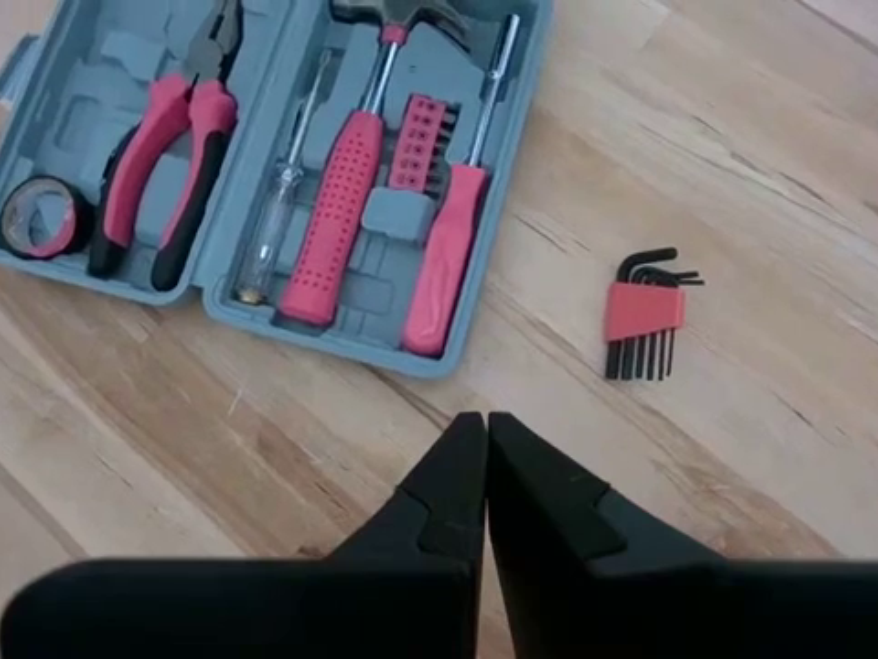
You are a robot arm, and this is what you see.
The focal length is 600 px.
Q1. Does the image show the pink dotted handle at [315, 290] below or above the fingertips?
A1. above

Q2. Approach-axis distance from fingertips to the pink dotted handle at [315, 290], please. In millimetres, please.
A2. 163

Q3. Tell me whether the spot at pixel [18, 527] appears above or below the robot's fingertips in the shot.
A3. below

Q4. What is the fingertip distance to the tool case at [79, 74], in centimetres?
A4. 32.8

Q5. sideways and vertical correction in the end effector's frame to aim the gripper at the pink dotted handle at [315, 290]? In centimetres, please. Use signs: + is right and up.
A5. (-6.2, -2.1)

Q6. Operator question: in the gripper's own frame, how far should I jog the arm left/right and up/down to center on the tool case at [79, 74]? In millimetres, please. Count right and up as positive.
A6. (-199, 75)

